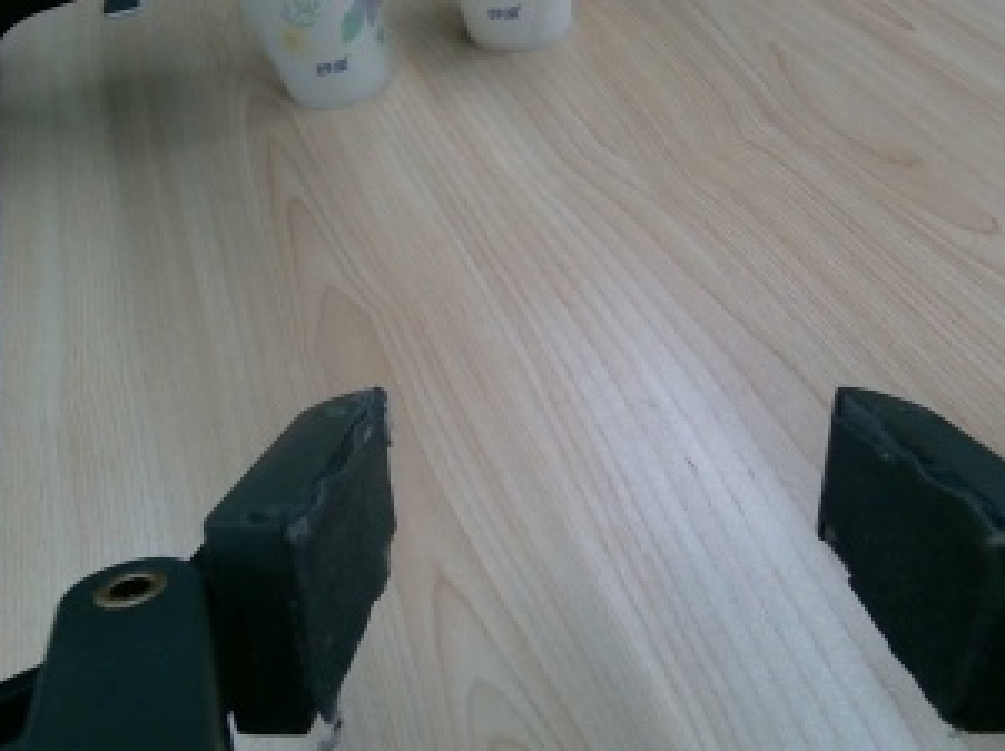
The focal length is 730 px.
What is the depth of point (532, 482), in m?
0.22
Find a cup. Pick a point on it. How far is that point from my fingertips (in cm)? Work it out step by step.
Where the fingertips would meet: at (606, 442), depth ≈ 11.2 cm
Cup: at (322, 38), depth ≈ 31.6 cm
Ahead = object depth - fingertip depth = 31.6 - 11.2 = 20.4 cm
Right of the fingertips ≈ -10.8 cm
Down from the fingertips ≈ -16.5 cm
Distance = √(ahead² + right² + down²) = √(20.4² + (-10.8)² + (-16.5)²) = 28.4 cm
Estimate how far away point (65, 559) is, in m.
0.22
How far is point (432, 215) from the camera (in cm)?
29.1
